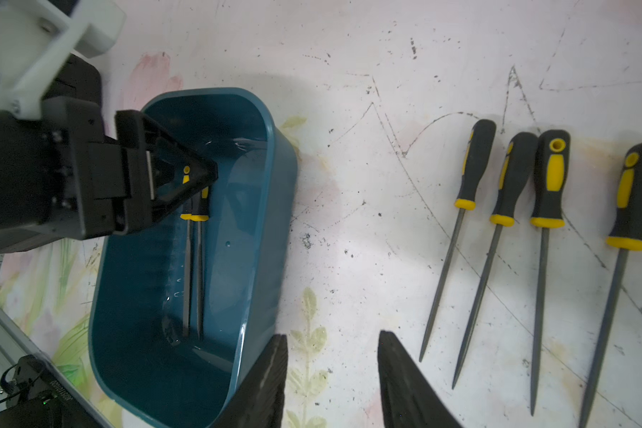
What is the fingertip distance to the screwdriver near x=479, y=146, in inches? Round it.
about 6 in
